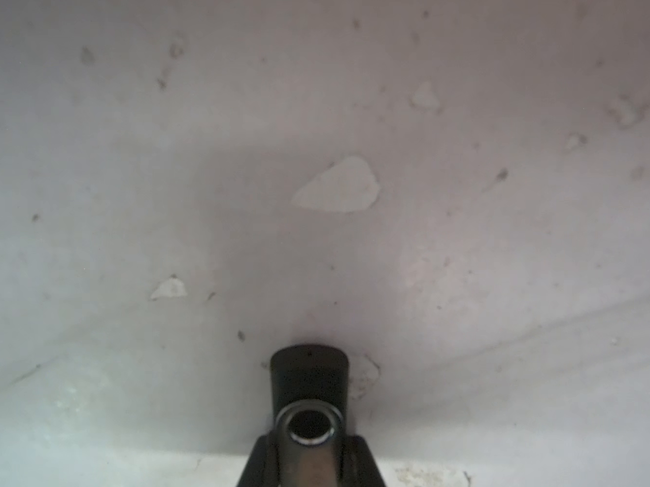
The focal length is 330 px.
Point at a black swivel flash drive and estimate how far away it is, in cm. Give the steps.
Position in the image: (309, 381)
Edge pixels: (273, 432), (345, 430)
Size in pixels = √((345 − 273)² + (432 − 430)²) = 72 px
Real size ≈ 1.8 cm
Depth = focal length × real size ÷ size in pixels = 330 × 1.8 ÷ 72 = 8.2 cm
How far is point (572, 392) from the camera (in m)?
0.091
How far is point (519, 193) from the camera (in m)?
0.069
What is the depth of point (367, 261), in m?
0.075
